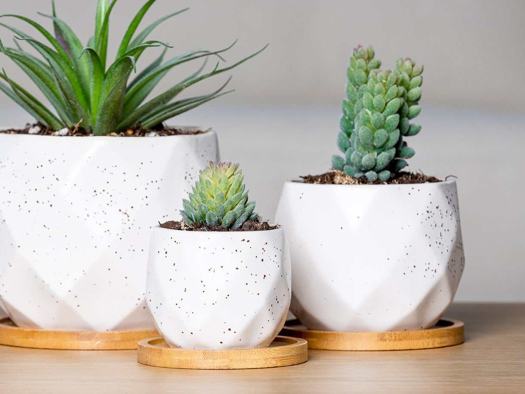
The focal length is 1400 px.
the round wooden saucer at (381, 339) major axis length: 10.7 centimeters
